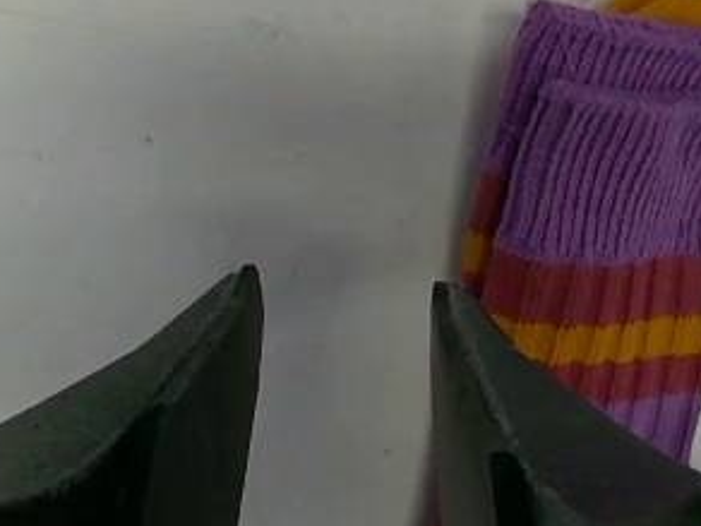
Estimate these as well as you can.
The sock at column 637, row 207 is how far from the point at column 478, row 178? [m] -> 0.039 metres
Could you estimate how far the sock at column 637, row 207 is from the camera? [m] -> 0.219 metres
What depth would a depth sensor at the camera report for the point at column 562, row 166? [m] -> 0.203 metres
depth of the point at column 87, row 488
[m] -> 0.071 metres
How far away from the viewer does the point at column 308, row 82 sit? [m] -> 0.209 metres
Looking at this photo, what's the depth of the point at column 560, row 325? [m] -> 0.218 metres
